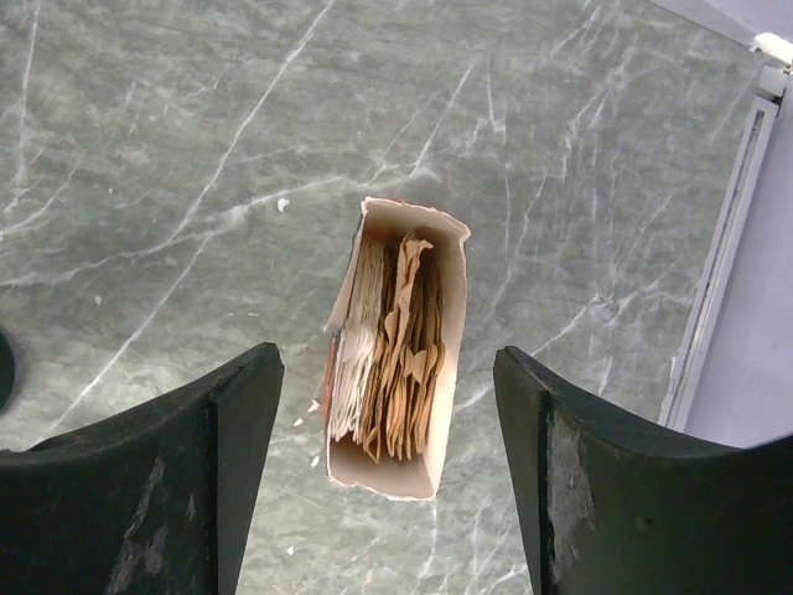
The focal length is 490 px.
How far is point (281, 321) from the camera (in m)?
0.350
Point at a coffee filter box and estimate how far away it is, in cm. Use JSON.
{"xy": [398, 315], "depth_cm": 22.9}
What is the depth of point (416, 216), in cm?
24.7
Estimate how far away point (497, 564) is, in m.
0.379
